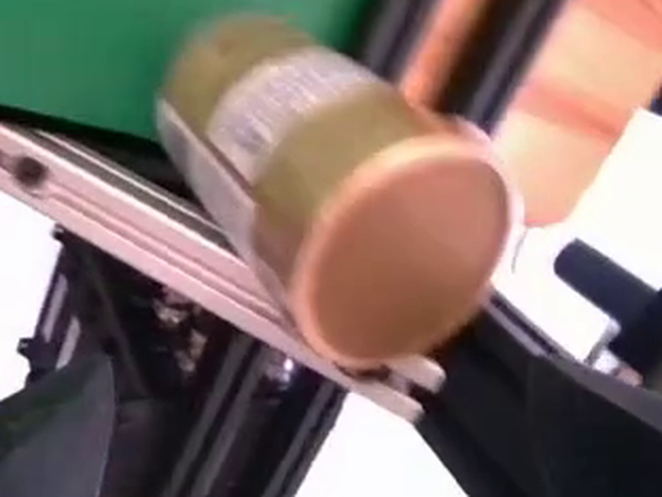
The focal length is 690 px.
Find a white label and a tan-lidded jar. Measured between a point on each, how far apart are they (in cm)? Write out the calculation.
White label: pixel (304, 81), depth: about 17.6 cm
Tan-lidded jar: pixel (357, 194), depth: about 15.1 cm
Offset in the image plane: about 3.3 cm
Depth offset = 17.6 - 15.1 = 2.5 cm
Total distance = sqrt(offset in the image plane^2 + depth offset^2) = sqrt(3.3^2 + 2.5^2) = 4.1 cm
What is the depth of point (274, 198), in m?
0.17
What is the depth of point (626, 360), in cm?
42.9
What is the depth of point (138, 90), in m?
0.23
